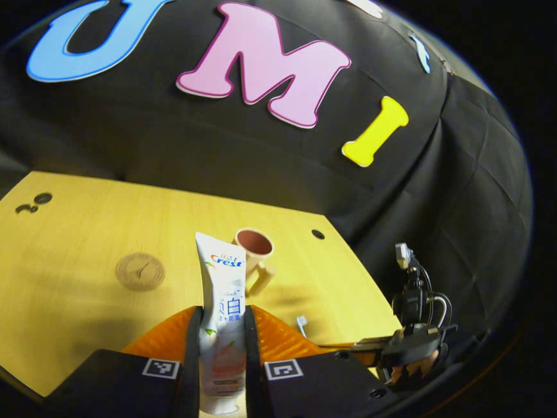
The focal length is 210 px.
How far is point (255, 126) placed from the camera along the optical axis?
0.45 metres

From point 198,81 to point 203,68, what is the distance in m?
0.04

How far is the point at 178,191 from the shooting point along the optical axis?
53.7 cm

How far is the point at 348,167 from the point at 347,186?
92 millimetres

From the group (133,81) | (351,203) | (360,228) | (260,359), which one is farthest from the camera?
(360,228)

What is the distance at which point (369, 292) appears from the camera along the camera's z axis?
555mm

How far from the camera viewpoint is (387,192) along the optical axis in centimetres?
81.1

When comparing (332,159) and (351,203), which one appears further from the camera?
(351,203)

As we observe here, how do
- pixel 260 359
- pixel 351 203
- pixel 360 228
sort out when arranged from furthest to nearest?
1. pixel 360 228
2. pixel 351 203
3. pixel 260 359

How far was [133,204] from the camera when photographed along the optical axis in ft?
1.35

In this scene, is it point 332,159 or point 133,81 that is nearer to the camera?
point 133,81

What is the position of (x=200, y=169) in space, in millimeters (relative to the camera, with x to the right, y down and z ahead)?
(-200, -122, 503)

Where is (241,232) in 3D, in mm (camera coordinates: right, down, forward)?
(-68, 49, 378)

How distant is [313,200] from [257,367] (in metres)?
0.67

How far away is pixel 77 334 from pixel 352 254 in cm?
79.5

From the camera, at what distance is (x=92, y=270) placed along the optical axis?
227 millimetres

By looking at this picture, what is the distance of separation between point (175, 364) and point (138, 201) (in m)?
0.50

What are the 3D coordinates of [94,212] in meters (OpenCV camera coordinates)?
(-0.405, 0.003, 0.323)

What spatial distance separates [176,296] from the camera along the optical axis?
11.23 inches

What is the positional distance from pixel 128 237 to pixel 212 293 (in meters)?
0.34

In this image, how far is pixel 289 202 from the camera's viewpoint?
689mm

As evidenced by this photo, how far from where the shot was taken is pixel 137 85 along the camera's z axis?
0.27 meters

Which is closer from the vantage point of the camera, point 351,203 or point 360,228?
point 351,203
